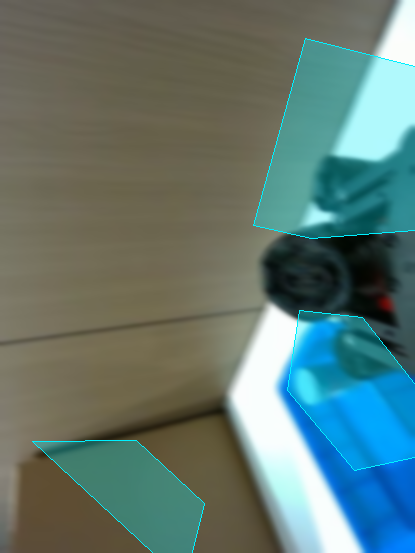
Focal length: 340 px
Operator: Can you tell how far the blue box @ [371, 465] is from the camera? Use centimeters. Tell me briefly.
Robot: About 46.9 centimetres.
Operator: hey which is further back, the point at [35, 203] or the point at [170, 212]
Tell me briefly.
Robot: The farther one is the point at [170, 212].
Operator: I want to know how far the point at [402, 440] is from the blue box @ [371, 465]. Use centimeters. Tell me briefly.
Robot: About 7.2 centimetres, straight-line.
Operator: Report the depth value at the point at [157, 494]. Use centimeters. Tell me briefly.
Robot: The depth is 75.5 centimetres.
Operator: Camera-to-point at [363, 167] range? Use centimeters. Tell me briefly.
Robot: The camera is 27.1 centimetres from the point at [363, 167].
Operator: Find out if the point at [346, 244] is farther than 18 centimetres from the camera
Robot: nope
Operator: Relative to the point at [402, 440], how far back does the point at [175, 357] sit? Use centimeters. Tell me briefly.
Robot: About 27.8 centimetres further away.
